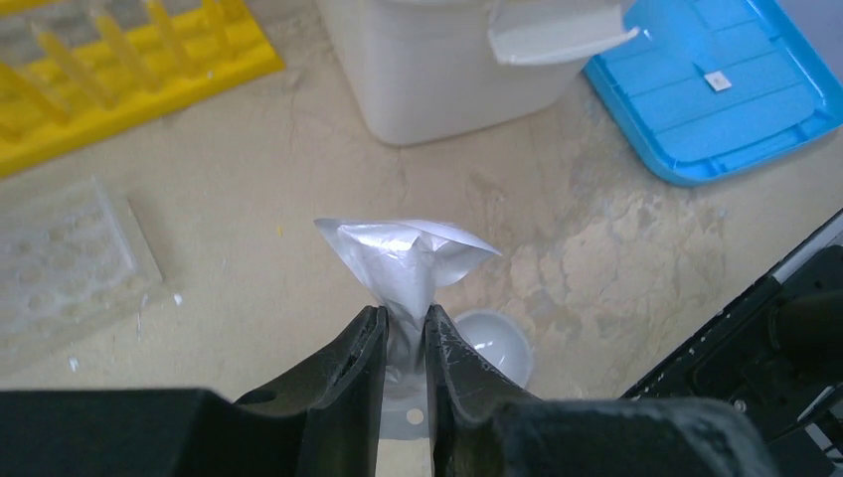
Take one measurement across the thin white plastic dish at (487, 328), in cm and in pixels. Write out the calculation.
Physical span ≈ 5.9 cm
Edge pixels: (466, 312), (532, 368)
Span in pixels = √((532 - 466)² + (368 - 312)²) = 87 px
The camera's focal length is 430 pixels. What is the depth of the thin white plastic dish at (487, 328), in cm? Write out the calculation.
Depth = focal length × physical span / span in pixels = 430 × 5.9 / 87 = 29.2 cm
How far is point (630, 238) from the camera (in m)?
0.356
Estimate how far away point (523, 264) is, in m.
0.337
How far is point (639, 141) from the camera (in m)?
0.375
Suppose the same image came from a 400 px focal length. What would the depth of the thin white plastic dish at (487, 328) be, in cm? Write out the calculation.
Depth = focal length × physical span / span in pixels = 400 × 5.9 / 87 = 27.1 cm
